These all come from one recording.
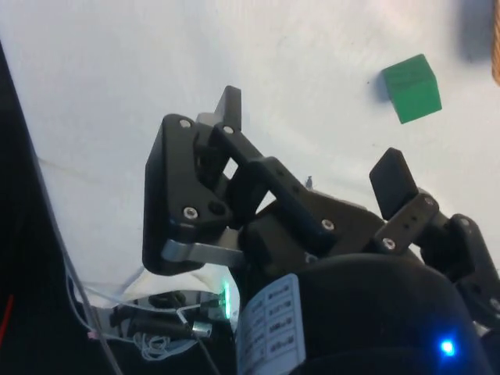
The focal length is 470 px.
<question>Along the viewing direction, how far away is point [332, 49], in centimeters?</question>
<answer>approx. 54.9 cm</answer>
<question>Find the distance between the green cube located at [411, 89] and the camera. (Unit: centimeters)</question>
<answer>approx. 53.9 cm</answer>
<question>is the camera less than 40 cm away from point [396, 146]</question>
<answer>no</answer>
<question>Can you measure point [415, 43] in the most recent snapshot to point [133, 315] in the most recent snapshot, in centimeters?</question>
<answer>approx. 68.0 cm</answer>
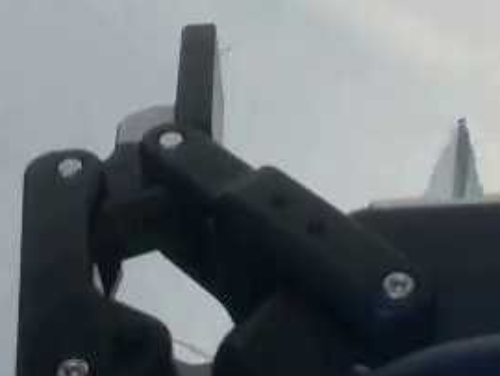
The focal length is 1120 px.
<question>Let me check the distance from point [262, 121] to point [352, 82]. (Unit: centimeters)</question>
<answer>approx. 6.5 cm</answer>
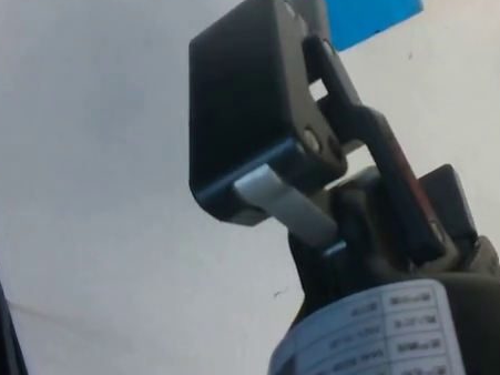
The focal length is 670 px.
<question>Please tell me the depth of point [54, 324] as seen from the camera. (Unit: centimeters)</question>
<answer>approx. 61.6 cm</answer>
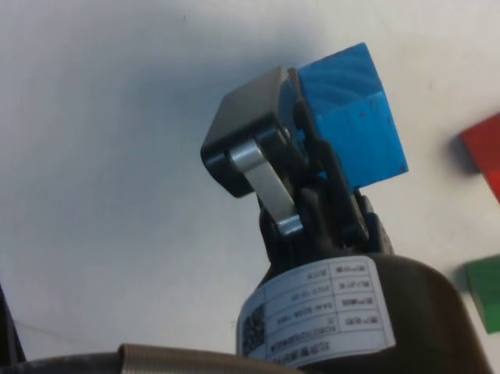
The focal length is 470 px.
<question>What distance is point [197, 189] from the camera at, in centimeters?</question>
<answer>approx. 38.1 cm</answer>
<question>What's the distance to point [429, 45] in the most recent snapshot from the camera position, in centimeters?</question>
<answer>approx. 30.2 cm</answer>
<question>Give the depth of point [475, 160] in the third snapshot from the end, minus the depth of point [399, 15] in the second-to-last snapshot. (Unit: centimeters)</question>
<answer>38.1 cm</answer>
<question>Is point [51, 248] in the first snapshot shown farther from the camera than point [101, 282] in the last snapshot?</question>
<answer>yes</answer>
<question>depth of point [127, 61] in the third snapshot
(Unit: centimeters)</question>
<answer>approx. 42.5 cm</answer>
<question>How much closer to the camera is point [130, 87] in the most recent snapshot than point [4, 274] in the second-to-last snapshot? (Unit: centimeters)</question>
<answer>25.0 cm</answer>
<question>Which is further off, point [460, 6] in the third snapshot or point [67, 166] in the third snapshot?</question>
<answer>point [67, 166] in the third snapshot</answer>
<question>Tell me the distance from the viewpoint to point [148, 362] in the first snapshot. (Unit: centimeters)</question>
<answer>approx. 103.0 cm</answer>
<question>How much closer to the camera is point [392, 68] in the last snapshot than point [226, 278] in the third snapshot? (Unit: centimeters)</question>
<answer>24.8 cm</answer>
